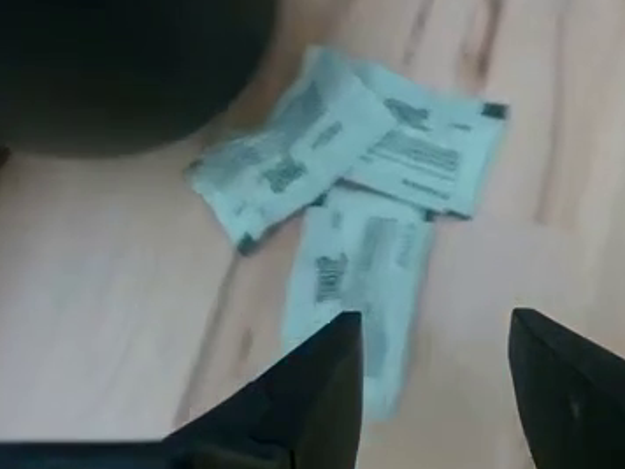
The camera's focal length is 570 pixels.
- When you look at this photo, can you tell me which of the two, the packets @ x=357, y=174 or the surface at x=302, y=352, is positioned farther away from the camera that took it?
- the packets @ x=357, y=174
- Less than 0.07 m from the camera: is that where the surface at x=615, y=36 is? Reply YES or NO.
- NO
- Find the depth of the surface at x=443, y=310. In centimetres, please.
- ~14.3 cm
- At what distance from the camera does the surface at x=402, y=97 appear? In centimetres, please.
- ~15.7 cm
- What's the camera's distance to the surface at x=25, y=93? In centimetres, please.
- ~11.9 cm
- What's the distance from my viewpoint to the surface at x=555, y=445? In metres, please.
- ~0.079 m
